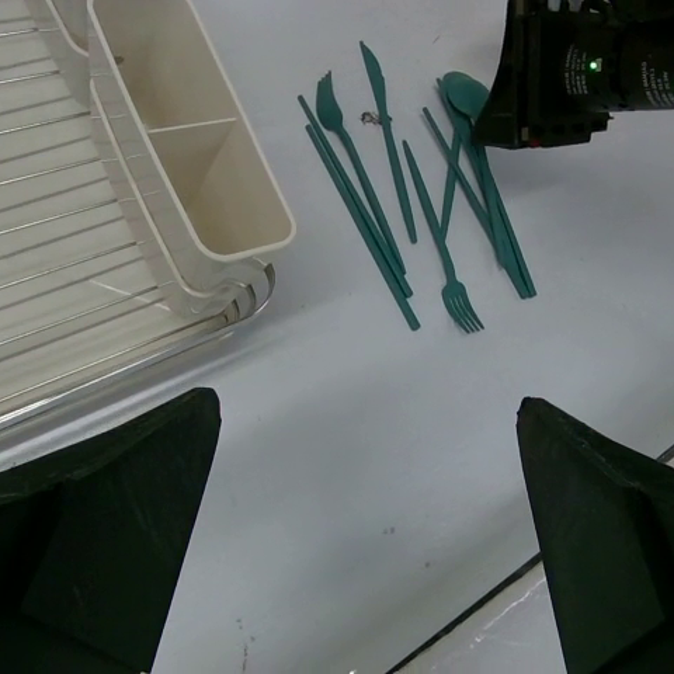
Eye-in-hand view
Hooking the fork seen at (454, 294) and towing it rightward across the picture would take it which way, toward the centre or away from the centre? Away from the centre
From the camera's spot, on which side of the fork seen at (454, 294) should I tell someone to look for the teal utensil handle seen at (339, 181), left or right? Left
